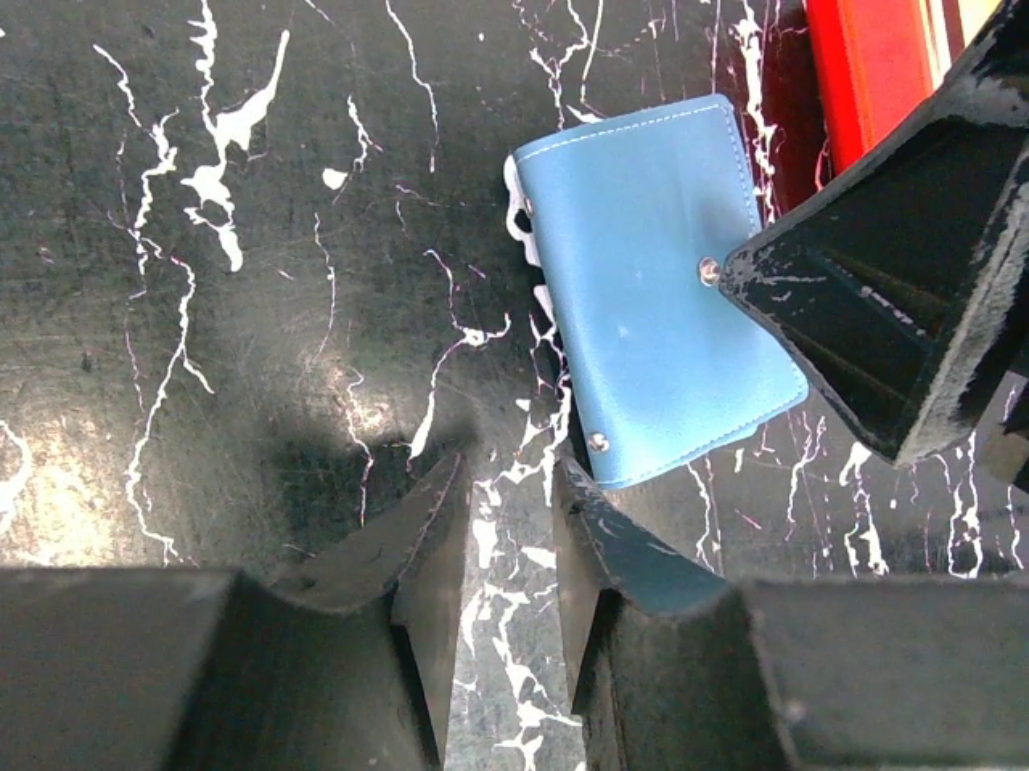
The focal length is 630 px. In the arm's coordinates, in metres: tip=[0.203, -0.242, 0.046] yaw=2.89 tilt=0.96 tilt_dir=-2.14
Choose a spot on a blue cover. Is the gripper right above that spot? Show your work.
Blue cover: pixel (645, 193)
Going straight down, the gripper lands at: (458, 460)
Gap right in the picture ≈ 0.051 m
Gap up in the picture ≈ 0.079 m
Picture right, in the arm's axes = (cos(yaw), sin(yaw)) = (cos(2.89), sin(2.89)) = (-0.969, 0.249)
Picture up, in the arm's axes = (-sin(yaw), cos(yaw)) = (-0.249, -0.969)
Move = gap right × picture right + gap up × picture up = 0.051 × (-0.969, 0.249) + 0.079 × (-0.249, -0.969) = (-0.069, -0.064) m
New position = tip + move = (0.203, -0.242) + (-0.069, -0.064) = (0.134, -0.306) m
Distance to move = √((-0.069)² + (-0.064)²) = 0.094 m
Lined up (within 0.02 m)? 0.094 ≥ 0.02, so no
